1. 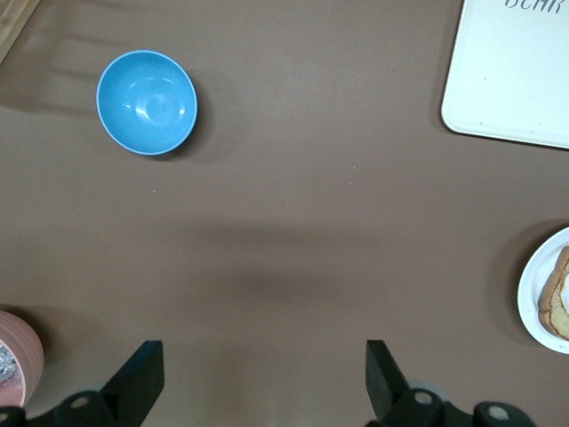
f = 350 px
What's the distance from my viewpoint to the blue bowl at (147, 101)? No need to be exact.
~19 inches
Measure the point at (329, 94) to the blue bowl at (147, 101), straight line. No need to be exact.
~10 inches
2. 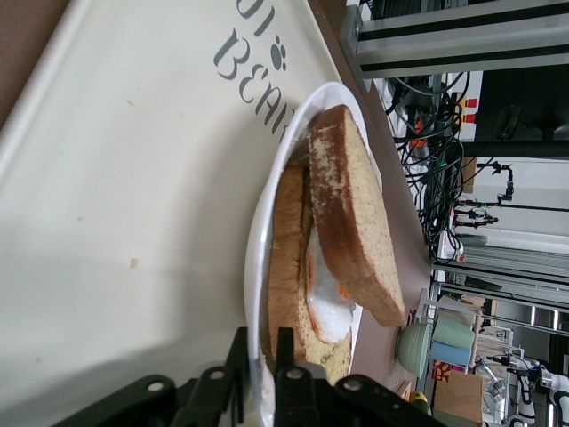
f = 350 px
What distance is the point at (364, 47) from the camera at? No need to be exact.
~12 inches
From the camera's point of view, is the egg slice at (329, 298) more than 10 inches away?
no
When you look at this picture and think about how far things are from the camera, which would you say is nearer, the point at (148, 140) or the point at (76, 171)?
the point at (76, 171)
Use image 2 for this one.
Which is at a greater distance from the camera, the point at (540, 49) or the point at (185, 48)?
the point at (540, 49)
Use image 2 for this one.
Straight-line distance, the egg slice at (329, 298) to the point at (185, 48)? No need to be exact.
~6 inches
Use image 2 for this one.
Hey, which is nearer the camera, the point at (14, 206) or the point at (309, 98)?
the point at (14, 206)
